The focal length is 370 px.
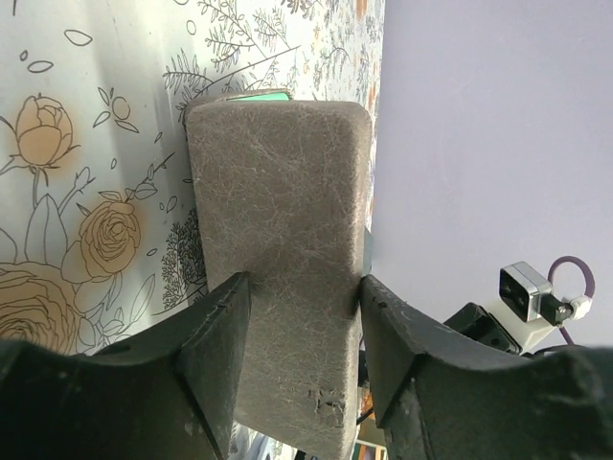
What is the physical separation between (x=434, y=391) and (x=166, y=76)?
0.142 metres

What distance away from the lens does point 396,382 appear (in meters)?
0.088

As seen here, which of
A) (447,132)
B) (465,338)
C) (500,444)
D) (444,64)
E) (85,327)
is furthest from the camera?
(447,132)

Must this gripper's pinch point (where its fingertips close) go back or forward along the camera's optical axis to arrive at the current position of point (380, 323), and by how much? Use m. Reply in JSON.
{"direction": "back", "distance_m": 0.044}

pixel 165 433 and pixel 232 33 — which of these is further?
pixel 232 33

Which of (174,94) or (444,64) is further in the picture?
(444,64)

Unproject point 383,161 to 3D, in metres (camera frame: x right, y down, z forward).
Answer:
(0.162, -0.154, 0.797)

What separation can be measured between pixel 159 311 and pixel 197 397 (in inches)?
3.43

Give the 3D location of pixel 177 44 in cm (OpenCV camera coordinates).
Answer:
(-5.2, -7.6, 14.8)

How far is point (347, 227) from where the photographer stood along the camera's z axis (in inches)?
5.04

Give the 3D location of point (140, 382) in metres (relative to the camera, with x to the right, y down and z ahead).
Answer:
(-0.024, 0.021, 0.053)

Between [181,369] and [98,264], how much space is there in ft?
0.239

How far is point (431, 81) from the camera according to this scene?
0.715 metres

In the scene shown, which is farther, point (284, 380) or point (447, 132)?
point (447, 132)

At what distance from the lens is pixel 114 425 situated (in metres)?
0.053

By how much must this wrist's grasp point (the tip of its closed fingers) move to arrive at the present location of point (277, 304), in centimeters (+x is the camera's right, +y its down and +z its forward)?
(-1.1, 1.0, 0.4)

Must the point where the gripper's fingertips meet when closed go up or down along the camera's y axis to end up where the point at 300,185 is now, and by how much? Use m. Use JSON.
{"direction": "up", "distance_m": 0.036}

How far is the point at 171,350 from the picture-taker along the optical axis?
7.3 centimetres

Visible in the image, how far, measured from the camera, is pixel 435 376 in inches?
2.44

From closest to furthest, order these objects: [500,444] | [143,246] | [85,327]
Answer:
[500,444], [85,327], [143,246]

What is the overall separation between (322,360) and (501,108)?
714mm

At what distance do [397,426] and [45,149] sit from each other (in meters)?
0.117

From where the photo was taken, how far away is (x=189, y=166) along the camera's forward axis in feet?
0.545

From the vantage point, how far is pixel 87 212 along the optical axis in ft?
0.385

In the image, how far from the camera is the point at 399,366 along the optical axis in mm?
84

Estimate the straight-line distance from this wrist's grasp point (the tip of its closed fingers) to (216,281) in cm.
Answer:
4.1

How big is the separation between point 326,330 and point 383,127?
68.6 cm
